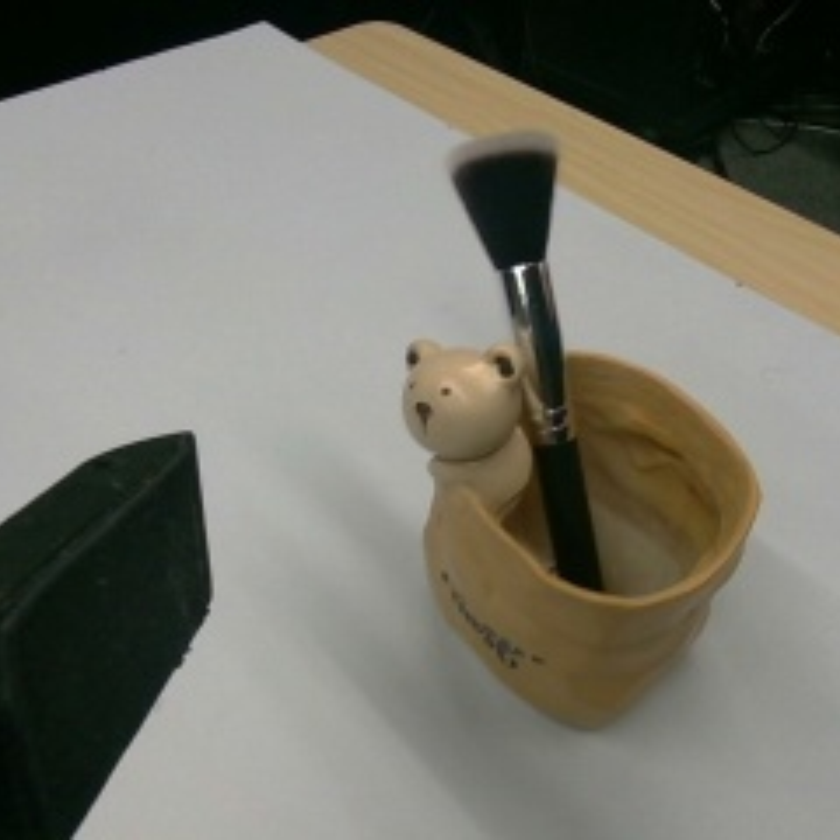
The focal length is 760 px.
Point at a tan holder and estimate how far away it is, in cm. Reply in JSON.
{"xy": [579, 645], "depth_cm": 17.2}
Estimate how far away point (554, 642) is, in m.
0.175
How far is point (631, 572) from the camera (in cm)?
23.5
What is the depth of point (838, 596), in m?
0.243
